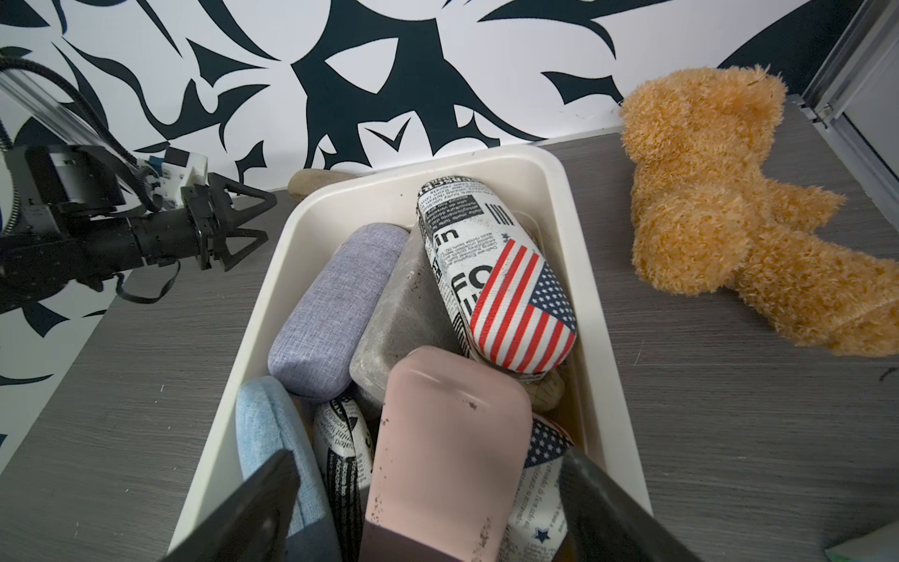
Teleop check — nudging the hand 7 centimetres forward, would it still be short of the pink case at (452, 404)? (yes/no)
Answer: no
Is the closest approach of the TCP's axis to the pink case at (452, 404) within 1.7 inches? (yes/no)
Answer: yes
